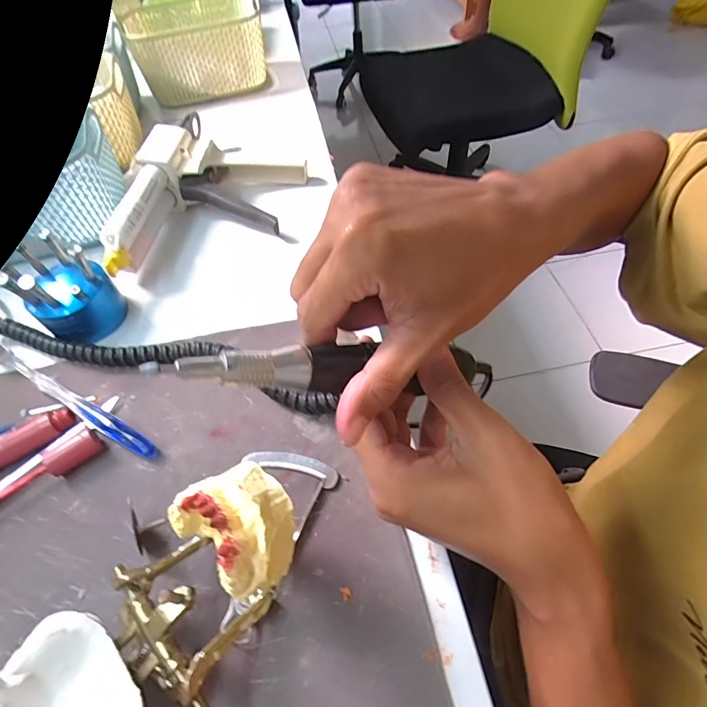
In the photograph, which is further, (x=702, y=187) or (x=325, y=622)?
(x=702, y=187)

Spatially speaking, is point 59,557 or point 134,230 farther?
point 134,230

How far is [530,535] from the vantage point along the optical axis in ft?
0.586

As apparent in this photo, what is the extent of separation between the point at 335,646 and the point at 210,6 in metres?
0.750

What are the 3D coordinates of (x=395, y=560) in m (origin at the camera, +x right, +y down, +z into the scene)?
(0.023, 0.113, 0.230)

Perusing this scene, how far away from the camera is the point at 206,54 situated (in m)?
0.509

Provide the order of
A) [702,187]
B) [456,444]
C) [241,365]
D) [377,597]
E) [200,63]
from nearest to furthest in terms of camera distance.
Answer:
[241,365], [456,444], [377,597], [702,187], [200,63]

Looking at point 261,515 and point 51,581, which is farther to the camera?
point 51,581

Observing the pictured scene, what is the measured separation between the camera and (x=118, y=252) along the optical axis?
335 millimetres

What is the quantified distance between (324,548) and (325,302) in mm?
144

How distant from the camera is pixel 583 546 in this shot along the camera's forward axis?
181mm

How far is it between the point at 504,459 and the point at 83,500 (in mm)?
248

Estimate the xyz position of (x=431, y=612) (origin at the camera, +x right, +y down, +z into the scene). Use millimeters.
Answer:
(40, 134, 217)

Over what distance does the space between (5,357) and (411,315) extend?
0.320m

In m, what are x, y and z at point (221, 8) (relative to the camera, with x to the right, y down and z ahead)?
(-0.180, -0.469, 0.571)

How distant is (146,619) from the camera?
0.640 feet

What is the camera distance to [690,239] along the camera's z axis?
0.265 m

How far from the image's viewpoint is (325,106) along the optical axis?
87.56 inches

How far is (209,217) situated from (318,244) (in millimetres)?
276

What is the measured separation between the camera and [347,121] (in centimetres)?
217.2

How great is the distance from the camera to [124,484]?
0.862 feet

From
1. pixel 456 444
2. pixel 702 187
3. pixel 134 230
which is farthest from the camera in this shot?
pixel 134 230

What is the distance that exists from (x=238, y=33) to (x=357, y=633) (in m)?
0.618
